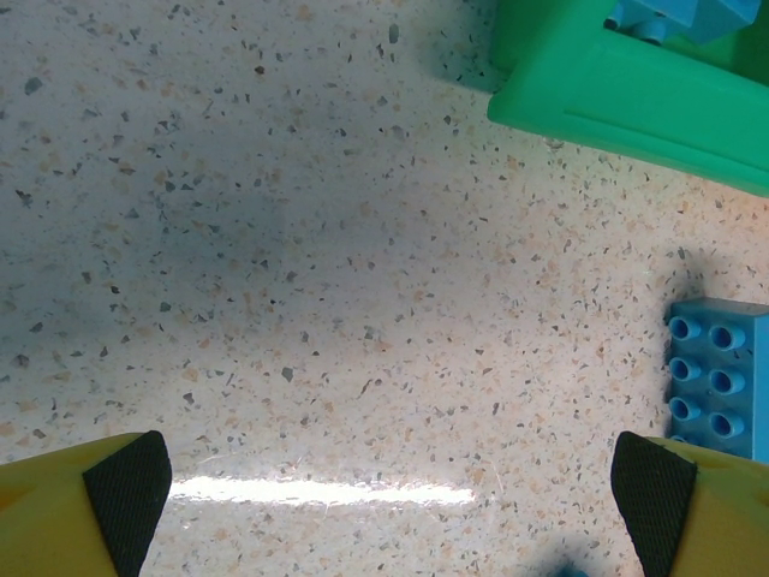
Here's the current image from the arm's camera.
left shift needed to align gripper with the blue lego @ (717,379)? No.
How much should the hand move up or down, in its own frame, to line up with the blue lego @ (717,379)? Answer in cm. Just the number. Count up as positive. -3.1
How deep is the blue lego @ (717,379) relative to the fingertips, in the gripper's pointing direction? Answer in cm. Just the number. 6.7
